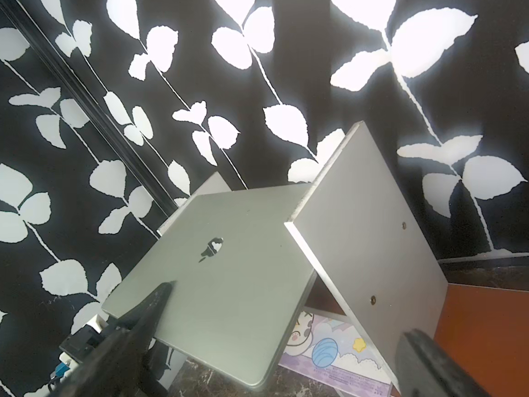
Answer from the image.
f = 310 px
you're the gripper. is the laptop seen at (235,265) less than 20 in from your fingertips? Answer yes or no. yes
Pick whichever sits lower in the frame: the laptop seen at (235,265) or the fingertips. the fingertips
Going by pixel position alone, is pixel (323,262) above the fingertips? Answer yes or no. yes
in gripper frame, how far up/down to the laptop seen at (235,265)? down by 5.6 in
